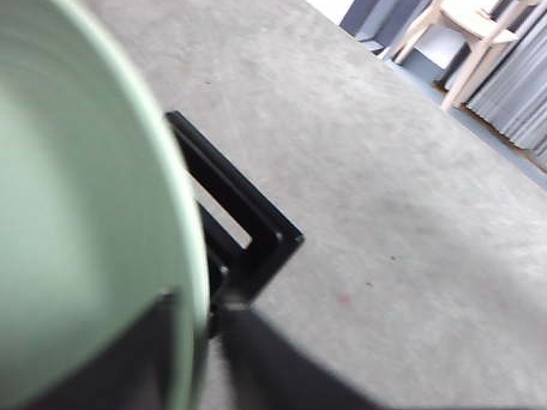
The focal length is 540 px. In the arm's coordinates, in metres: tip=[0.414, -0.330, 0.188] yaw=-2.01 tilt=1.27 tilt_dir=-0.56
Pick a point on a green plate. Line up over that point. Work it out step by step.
Green plate: pixel (4, 213)
Going straight down, the gripper lands at: (200, 307)
Gap right in the picture ~ -0.052 m
Gap up in the picture ~ 0.031 m
Picture right, in the arm's axes = (cos(yaw), sin(yaw)) = (cos(-2.01), sin(-2.01)) = (-0.425, -0.905)
Picture up, in the arm's axes = (-sin(yaw), cos(yaw)) = (0.905, -0.425)
Move = gap right * picture right + gap up * picture up = -0.052 * (-0.425, -0.905) + 0.031 * (0.905, -0.425) = (0.050, 0.034) m
New position = tip + move = (0.414, -0.330) + (0.050, 0.034) = (0.464, -0.296) m
Length of the move = sqrt(0.050**2 + 0.034**2) = 0.060 m
Already lined up (within 0.02 m)? 0.060 >= 0.02, so no
